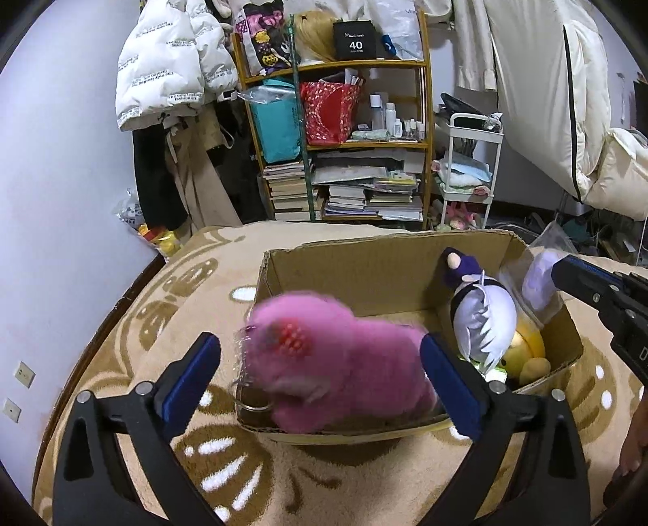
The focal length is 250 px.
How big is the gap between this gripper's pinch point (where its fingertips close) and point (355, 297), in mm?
128

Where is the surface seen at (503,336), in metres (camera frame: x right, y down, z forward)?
(0.119, 0.047, 0.125)

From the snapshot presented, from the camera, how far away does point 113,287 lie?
844mm

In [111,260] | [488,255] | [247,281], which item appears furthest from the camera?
[111,260]

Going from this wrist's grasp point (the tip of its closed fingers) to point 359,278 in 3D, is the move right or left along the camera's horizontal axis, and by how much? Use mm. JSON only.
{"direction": "right", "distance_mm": 37}

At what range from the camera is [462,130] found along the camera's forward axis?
599mm

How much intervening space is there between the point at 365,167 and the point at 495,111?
739 millimetres

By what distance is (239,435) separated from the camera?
18.8 centimetres

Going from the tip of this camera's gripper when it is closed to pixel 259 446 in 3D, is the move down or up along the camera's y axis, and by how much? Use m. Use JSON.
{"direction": "down", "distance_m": 0.134}

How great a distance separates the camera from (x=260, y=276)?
0.186m

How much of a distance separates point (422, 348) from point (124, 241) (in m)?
1.231

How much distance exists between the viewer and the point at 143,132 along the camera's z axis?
0.659m

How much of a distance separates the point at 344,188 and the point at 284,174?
9.89 inches

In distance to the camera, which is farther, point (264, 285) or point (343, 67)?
point (343, 67)

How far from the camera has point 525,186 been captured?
3.215 feet

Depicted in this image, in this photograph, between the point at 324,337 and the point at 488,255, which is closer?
the point at 324,337

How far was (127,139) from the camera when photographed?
2.536 feet

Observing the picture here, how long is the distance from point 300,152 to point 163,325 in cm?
79.4

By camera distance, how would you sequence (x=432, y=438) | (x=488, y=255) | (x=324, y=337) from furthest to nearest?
(x=488, y=255), (x=432, y=438), (x=324, y=337)

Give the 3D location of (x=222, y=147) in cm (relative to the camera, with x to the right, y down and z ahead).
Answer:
(-42.8, -51.3, 94.8)

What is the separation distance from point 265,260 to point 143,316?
0.984 ft

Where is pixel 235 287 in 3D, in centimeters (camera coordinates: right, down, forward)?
(-12.3, 3.4, 34.7)

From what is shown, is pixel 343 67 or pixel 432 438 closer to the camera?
pixel 432 438

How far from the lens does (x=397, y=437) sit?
0.177 meters

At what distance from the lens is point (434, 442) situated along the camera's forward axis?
167mm

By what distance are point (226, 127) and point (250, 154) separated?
173 mm

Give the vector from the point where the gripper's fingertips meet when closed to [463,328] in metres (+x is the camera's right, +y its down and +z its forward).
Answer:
(0.095, 0.008, 0.012)
